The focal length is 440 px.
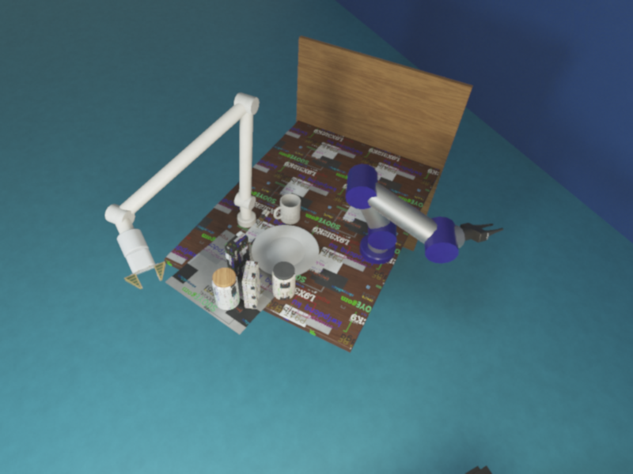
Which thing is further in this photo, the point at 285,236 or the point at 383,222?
the point at 285,236

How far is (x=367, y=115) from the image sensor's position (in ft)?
6.996

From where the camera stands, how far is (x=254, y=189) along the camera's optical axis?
1.975m

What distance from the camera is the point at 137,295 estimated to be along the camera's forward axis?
229.8 cm

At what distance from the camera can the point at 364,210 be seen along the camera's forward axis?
156.6 cm

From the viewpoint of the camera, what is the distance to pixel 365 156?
7.160 feet

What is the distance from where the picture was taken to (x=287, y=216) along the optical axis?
71.48 inches

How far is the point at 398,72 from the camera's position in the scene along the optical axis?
6.278 feet

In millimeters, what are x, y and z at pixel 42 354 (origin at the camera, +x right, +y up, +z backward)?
(-1281, -549, -2055)

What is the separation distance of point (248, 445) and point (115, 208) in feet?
3.720

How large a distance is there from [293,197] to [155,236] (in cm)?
112.6

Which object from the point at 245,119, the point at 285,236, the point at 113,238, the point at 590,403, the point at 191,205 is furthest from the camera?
the point at 191,205

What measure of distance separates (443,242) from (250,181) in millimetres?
751

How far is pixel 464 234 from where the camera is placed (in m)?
1.502

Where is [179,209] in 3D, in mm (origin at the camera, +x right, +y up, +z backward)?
(-849, 169, -2719)

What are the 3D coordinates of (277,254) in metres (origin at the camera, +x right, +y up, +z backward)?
(-0.154, -0.070, -1.730)

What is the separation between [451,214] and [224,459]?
6.355 ft

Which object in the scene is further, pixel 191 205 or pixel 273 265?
pixel 191 205

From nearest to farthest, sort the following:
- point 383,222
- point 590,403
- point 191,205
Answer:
point 383,222
point 590,403
point 191,205

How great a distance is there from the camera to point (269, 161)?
6.919ft

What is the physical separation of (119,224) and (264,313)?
1.071m

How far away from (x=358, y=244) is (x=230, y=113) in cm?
72.1
